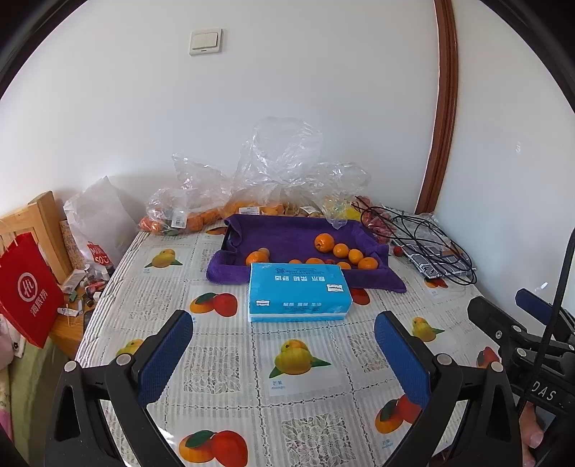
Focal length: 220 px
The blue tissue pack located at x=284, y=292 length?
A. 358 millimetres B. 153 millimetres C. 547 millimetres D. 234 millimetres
B. 153 millimetres
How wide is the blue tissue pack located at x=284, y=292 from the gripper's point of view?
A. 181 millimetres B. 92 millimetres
B. 92 millimetres
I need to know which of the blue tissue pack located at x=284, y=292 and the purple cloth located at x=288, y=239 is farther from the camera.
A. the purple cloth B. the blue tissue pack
A. the purple cloth
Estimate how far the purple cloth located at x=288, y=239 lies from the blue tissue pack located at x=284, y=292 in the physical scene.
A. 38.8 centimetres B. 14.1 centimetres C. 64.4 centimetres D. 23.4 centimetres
D. 23.4 centimetres
